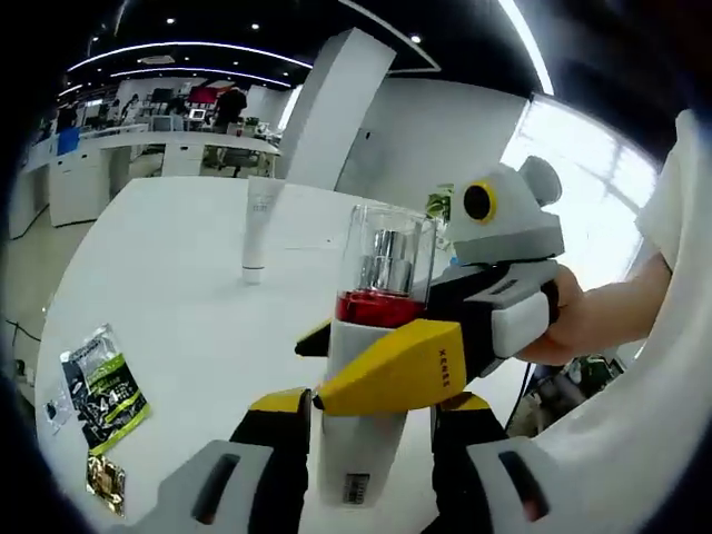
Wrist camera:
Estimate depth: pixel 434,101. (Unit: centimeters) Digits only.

230.8

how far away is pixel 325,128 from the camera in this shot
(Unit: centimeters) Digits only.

221.7

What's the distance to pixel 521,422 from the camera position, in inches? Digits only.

47.1

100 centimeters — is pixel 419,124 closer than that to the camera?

No

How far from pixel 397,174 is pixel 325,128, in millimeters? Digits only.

1115

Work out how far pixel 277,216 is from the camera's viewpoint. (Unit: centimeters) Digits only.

63.7

